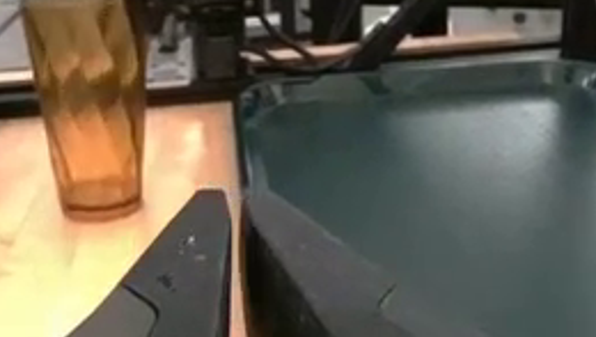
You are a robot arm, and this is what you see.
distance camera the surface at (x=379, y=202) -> 53.6 cm
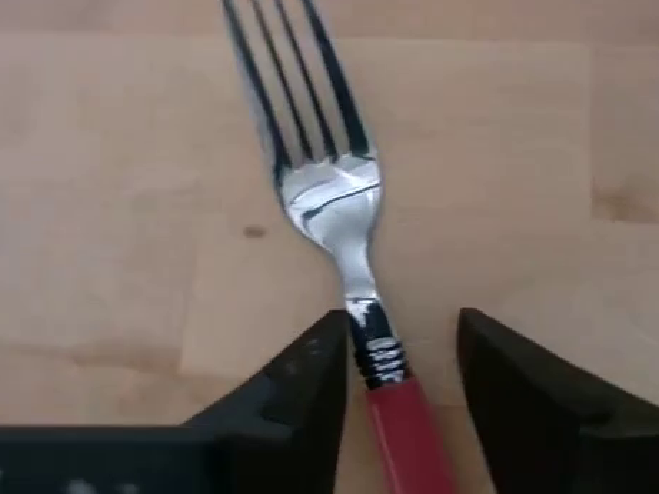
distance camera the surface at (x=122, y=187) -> 12.2 cm
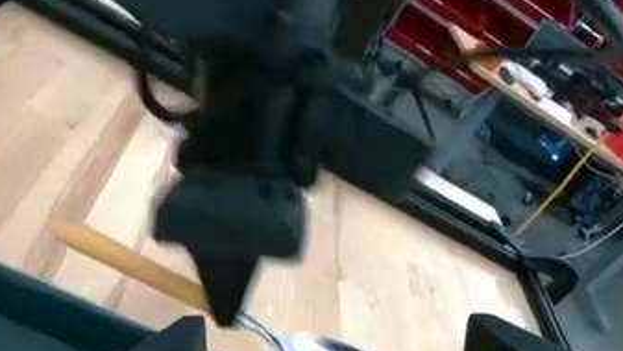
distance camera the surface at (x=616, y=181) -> 402.8 cm
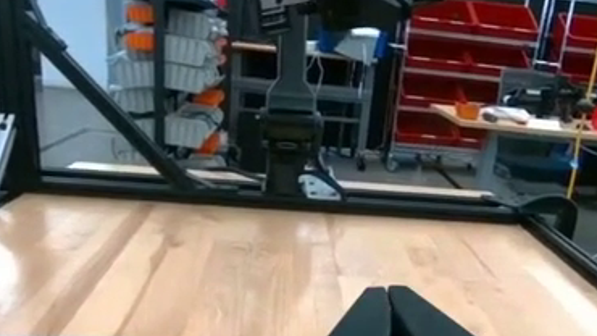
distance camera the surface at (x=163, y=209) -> 70.5 cm
